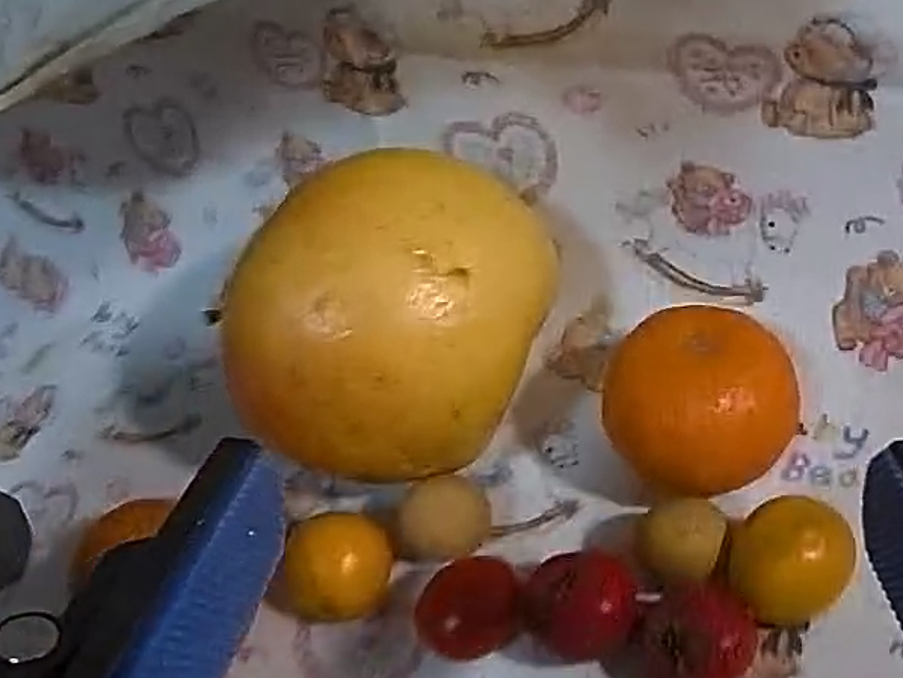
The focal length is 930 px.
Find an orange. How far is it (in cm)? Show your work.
Location: (696, 394)
Opposite edges: (601, 403), (799, 397)
Apparent span = √((799 − 601)² + (403 − 397)²) = 198 px
True span ≈ 4.9 cm
Distance = focal length × true span / apparent span = 930 × 4.9 / 198 = 23.0 cm
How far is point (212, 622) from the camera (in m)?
0.085
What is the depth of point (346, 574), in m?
0.207
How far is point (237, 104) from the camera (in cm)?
29.2
